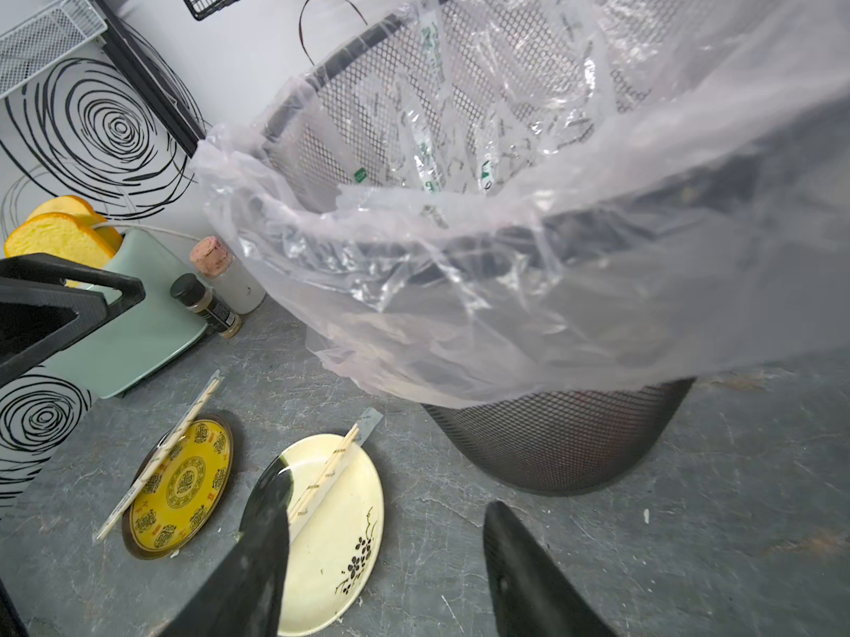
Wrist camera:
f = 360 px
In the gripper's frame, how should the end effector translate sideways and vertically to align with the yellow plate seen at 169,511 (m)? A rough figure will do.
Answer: 0.25 meters left, 0.28 meters down
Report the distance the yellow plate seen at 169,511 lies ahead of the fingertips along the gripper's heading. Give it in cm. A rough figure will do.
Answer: About 21 centimeters
